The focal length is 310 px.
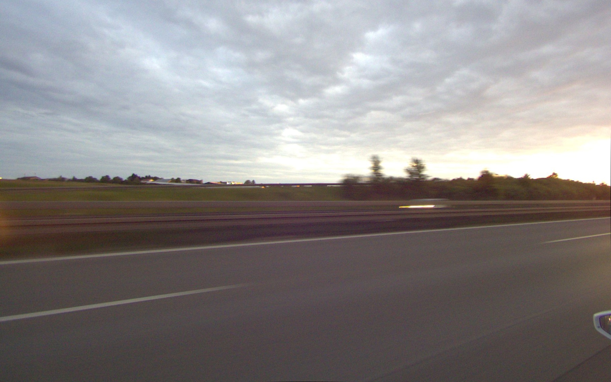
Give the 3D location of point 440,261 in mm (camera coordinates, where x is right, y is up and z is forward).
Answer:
(2890, -1433, 6833)

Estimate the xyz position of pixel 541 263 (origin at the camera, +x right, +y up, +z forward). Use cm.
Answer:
(516, -148, 691)

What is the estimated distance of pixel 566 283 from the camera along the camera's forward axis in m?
5.34

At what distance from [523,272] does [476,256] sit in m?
1.45

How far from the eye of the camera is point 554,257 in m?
7.51

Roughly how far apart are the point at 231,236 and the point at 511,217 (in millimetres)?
16433

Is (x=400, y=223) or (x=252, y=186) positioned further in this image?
(x=252, y=186)

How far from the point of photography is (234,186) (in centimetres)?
4246

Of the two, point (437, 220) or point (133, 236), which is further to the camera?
point (437, 220)

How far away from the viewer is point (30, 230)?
706 centimetres

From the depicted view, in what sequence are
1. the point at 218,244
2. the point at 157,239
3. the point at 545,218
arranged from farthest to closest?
the point at 545,218
the point at 157,239
the point at 218,244

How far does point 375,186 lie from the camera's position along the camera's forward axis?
169 feet

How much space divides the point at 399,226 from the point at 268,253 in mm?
7462

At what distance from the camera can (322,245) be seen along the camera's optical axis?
8.69m

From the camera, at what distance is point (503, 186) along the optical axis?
231 ft

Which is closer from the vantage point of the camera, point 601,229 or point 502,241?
point 502,241

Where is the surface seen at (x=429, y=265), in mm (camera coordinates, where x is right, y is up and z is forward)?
(2523, -1437, 6490)

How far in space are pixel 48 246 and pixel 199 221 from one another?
348 cm

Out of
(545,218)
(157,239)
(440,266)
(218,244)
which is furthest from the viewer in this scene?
(545,218)

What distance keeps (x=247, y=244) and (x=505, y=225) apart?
40.9ft

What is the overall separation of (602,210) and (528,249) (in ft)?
81.4

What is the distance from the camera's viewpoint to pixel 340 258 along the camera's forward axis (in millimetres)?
7004

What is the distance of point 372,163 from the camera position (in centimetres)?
5446
